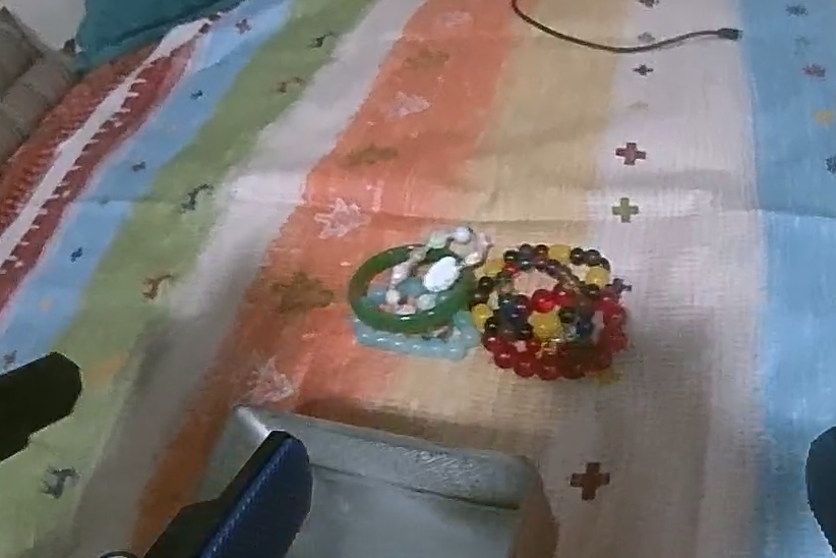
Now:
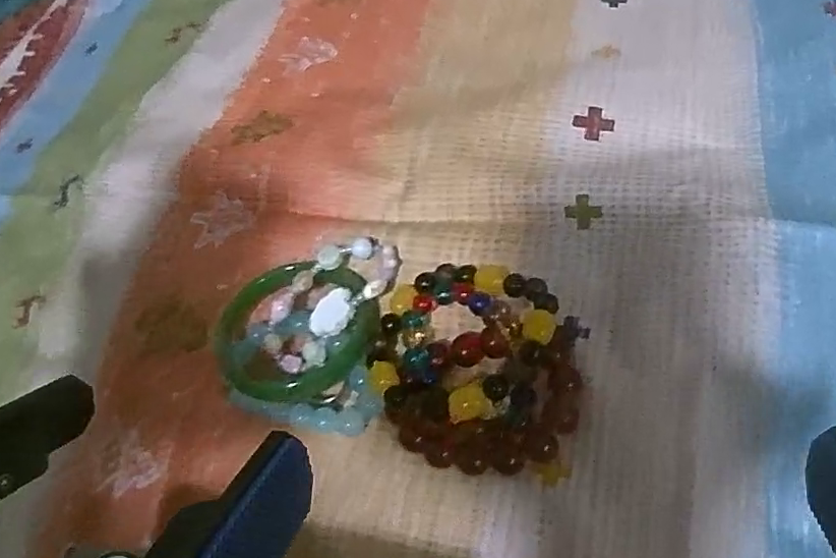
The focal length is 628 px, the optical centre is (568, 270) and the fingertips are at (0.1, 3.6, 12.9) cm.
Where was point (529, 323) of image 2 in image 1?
[589, 276]
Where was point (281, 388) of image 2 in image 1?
[398, 327]
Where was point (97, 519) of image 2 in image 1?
[232, 424]
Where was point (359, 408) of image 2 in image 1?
[461, 339]
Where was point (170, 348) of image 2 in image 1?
[302, 305]
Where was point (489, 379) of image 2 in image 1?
[562, 312]
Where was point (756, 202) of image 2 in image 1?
[750, 203]
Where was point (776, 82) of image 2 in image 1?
[766, 125]
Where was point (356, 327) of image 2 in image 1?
[459, 285]
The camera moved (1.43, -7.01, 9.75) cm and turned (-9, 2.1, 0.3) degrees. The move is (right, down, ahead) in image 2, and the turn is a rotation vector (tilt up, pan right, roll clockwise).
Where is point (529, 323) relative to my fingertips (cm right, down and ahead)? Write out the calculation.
Match in image 1: (589, 276)
Lens distortion: small
Corrected for the turn = (589, 276) rotated by (9, -2.1, -0.3) degrees = (566, 177)
Shift in y = 177 - 323 = -146 px
Pixels from centre = 177 - 270 = -93 px
Depth = (focal length × move down - pixels from centre × move ahead) / shift = (628 × (-7.01) - (-93) × 9.75) / (-146) = (-4402.28 - (-906.75)) / (-146) = -3495.53 / (-146) = 23.9 cm
Right of the camera = (x - centre x) × depth / focal length = (529 - 568) × 23.9 / 628 = -1.5 cm
Down from the camera = (y - centre y) × depth / focal length = (323 - 270) × 23.9 / 628 = 2.0 cm
From the fingertips = (right, down, depth) - fingertips = (-1.5, 2.0, 23.9) - (0.1, 3.6, 12.9) = (-1.6, -1.6, 11.0) cm
If I closed now, would that point be between the fingertips? no
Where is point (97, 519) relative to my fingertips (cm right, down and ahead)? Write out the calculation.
Match in image 1: (232, 424)
Lens distortion: too large to triangulate
Estimated depth ≈ 20.5 cm
Right of the camera ≈ -21.2 cm
Down from the camera ≈ 11.2 cm
From the fingertips = (right, down, depth) - fingertips = (-21.2, 11.2, 20.5) - (0.1, 3.6, 12.9) = (-21.3, 7.6, 7.6) cm
If I closed now, would that point be between the fingertips? no
